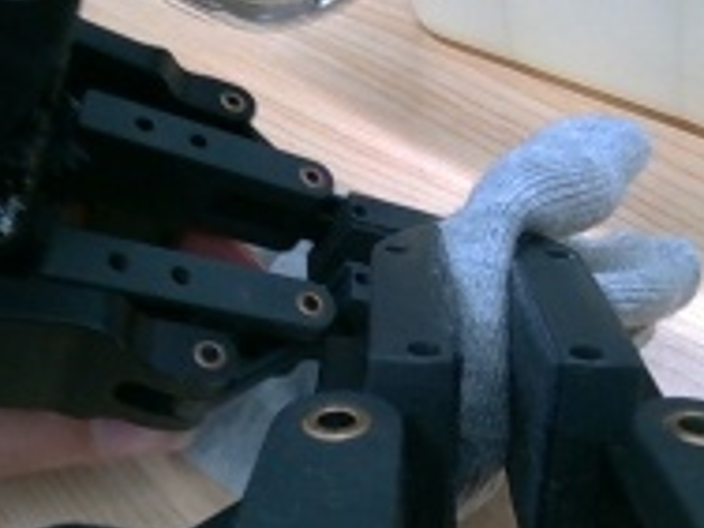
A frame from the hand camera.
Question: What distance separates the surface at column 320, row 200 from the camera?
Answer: 16.4 cm

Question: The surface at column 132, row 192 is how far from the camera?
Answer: 15.5 cm

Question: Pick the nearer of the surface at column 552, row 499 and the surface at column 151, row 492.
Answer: the surface at column 552, row 499

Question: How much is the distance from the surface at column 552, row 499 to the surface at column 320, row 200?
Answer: 9.9 cm

